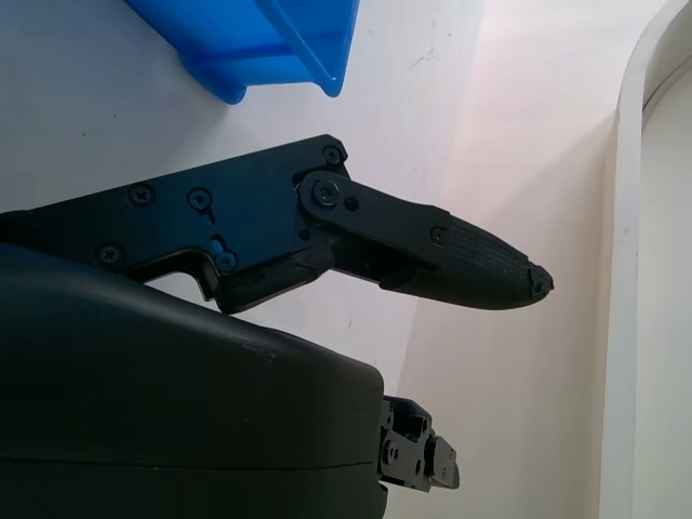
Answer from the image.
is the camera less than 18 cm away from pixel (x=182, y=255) yes
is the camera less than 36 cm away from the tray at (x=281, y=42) yes
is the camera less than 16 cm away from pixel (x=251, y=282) yes
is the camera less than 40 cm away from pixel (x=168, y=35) yes
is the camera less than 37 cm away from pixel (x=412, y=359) no
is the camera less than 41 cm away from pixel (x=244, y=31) yes
